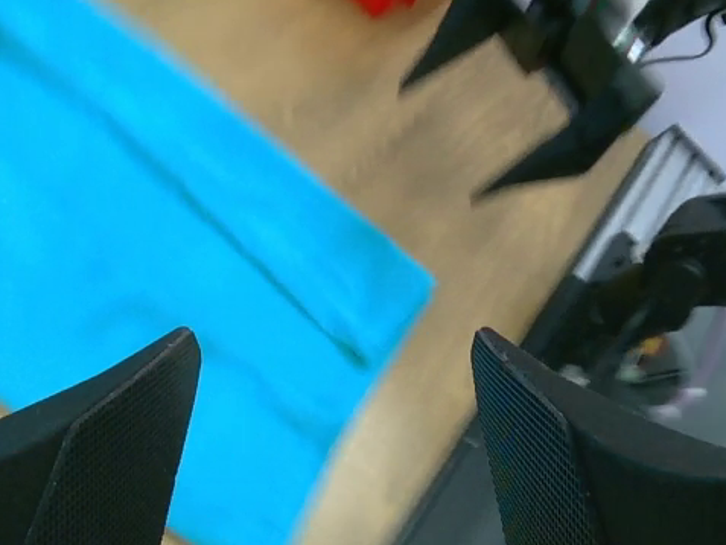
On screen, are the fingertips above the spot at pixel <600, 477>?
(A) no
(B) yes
(B) yes

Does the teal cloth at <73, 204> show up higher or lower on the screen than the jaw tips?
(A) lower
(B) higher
(B) higher

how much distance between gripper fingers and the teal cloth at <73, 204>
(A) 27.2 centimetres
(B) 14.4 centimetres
(A) 27.2 centimetres

